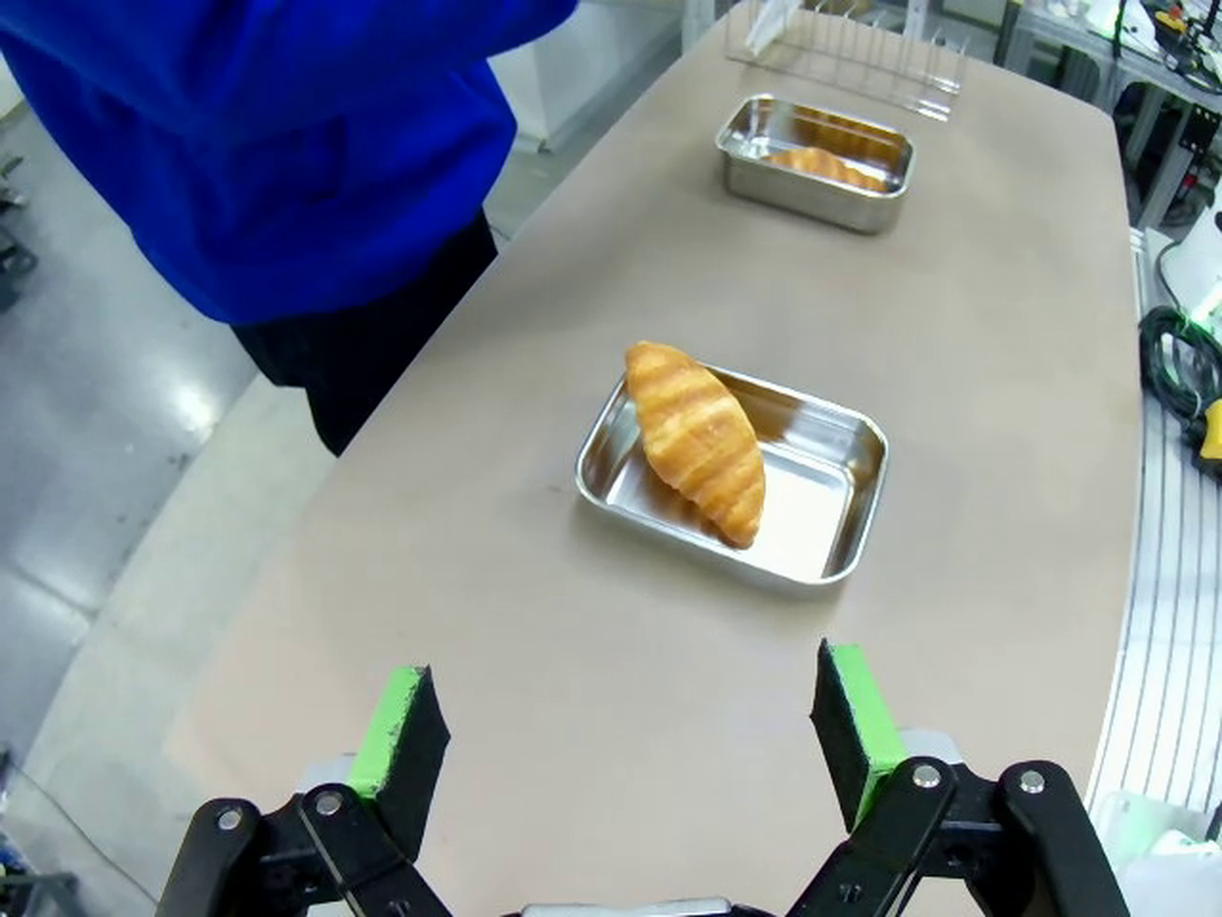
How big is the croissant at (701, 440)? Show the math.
Physical span ~ 12.6 cm
Edges: (626, 366), (763, 502)
Span in pixels = sqrt((763 - 626)**2 + (502 - 366)**2) = 193 px
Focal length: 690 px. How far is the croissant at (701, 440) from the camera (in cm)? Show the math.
Distance from the camera = focal length * physical span / span in pixels = 690 * 12.6 / 193 = 45.0 cm
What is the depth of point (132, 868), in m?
1.135
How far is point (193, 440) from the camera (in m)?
1.699
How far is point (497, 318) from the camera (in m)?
0.577
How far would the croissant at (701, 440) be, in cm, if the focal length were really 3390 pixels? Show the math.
Distance from the camera = focal length * physical span / span in pixels = 3390 * 12.6 / 193 = 221.3 cm
